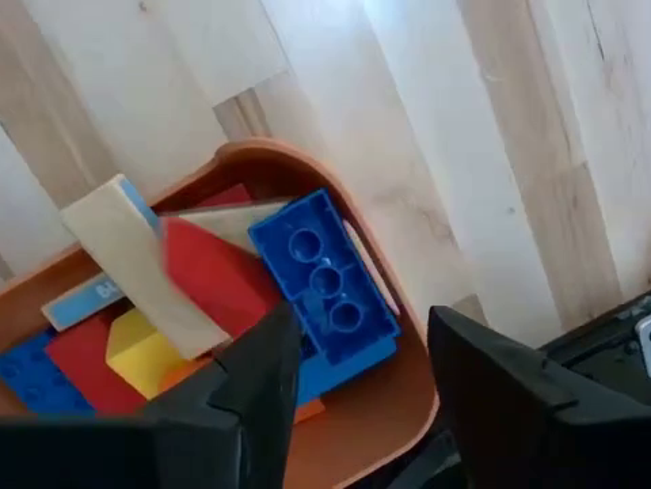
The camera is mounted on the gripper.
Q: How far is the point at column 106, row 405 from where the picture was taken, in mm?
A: 208 mm.
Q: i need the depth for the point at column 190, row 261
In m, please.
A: 0.151 m.
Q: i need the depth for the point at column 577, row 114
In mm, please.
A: 240 mm.
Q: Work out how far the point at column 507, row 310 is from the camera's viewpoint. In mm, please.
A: 269 mm.
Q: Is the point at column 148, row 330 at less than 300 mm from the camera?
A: Yes.
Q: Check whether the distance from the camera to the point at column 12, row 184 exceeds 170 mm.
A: Yes.
